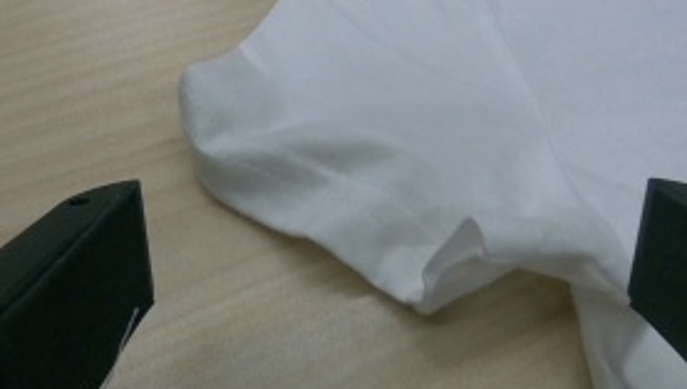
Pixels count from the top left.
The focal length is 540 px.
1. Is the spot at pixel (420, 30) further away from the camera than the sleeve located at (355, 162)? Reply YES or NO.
YES.
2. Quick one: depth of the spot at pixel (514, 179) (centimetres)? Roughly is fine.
14 centimetres.
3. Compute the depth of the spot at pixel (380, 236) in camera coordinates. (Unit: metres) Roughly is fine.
Maybe 0.14 metres.
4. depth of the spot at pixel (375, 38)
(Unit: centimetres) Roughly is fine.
The spot at pixel (375, 38) sits about 18 centimetres away.
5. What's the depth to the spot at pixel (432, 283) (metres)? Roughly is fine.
It's about 0.12 metres away.
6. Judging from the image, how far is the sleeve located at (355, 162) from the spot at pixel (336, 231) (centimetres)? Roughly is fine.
Somewhere around 2 centimetres.
